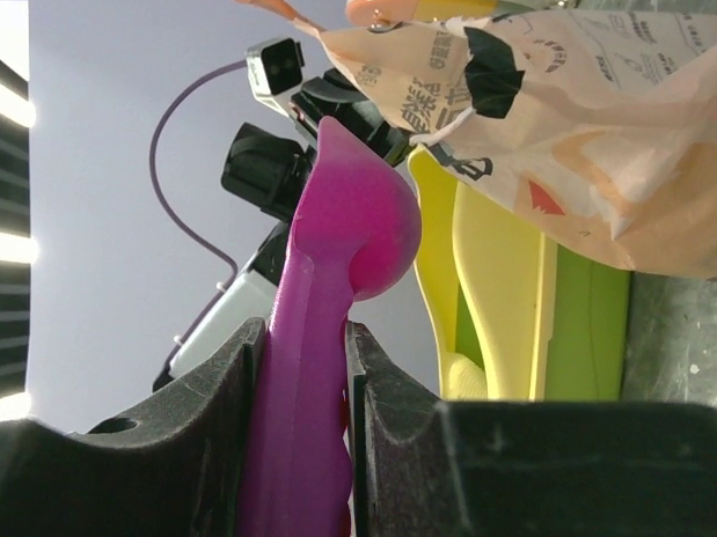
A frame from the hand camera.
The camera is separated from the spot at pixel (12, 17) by 1053 mm.
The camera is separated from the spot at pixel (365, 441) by 69 mm.
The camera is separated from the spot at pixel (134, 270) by 958 mm.
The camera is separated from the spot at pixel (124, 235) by 952 mm.
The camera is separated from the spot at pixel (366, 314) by 955 mm.
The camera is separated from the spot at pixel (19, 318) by 2922 mm.
